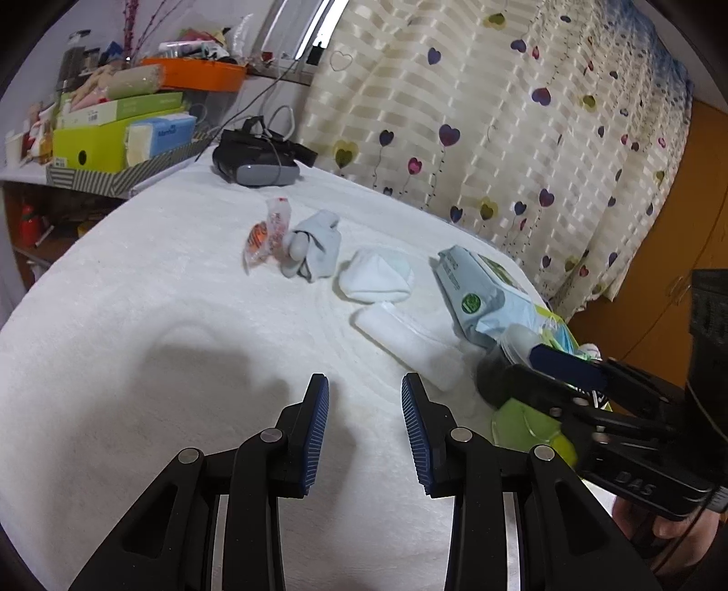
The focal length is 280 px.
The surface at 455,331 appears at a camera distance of 30.2 cm.
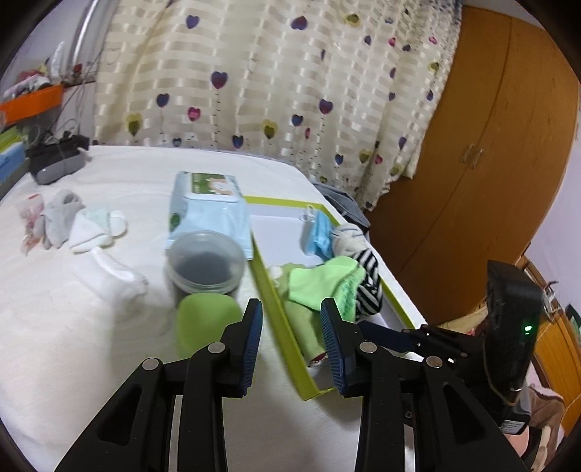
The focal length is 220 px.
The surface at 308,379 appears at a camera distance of 15.3 cm.
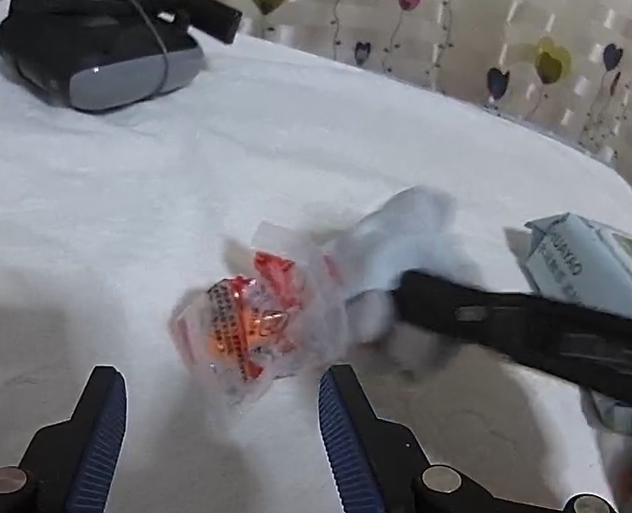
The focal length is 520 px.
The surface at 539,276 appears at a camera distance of 33.3 cm.
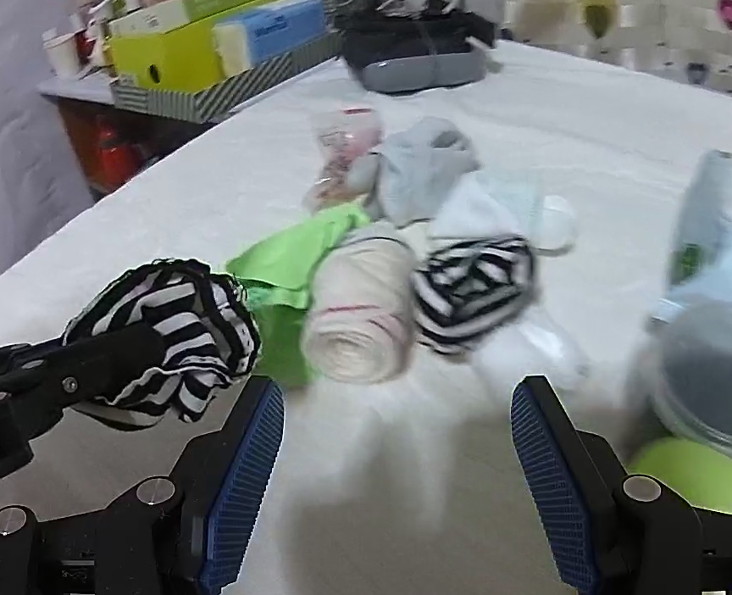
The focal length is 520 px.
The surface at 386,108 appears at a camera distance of 46.9 cm.
